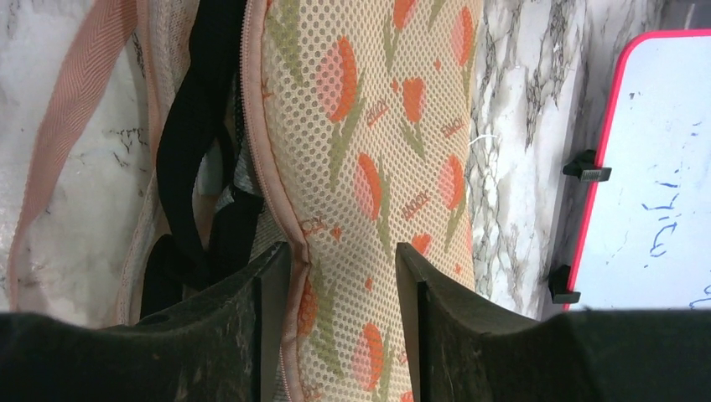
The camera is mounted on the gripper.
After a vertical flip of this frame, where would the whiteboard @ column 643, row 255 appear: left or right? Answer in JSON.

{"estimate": "right"}

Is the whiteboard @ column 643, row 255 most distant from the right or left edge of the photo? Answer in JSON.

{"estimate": "left"}

